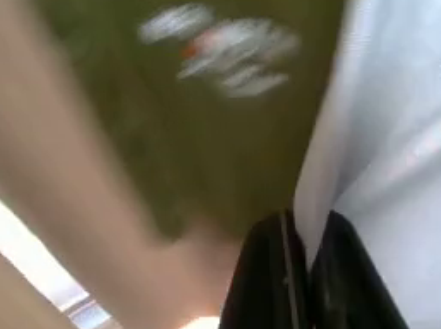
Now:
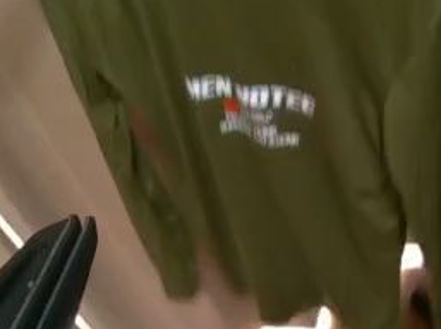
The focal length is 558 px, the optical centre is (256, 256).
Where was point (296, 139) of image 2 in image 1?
[279, 80]
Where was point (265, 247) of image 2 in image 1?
[248, 199]
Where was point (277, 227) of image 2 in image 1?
[260, 177]
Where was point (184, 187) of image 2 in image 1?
[157, 135]
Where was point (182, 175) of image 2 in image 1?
[154, 122]
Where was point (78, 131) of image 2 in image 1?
[36, 74]
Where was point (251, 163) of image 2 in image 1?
[229, 108]
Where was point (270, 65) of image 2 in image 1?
out of view
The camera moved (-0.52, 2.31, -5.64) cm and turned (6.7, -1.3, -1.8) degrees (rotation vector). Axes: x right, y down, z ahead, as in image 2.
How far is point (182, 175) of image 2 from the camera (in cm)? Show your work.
Match in image 1: (154, 122)
Lens distortion: small
Corrected for the turn = (154, 122) rotated by (-6.7, 1.3, 1.8) degrees = (172, 187)
Parallax in y = 187 − 175 = 12 px
Pixels from centre = 187 − 256 = -69 px
Depth = (focal length × move down − pixels from centre × move ahead) / parallax = (558 × 2.31 − (-69) × (-5.64)) / 12 = (1288.98 − 389.16) / 12 = 899.82 / 12 = 75.0 cm
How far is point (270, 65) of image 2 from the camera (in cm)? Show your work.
Match in image 1: out of view, so can't triangulate
Depth by eye ≈ 56.2 cm
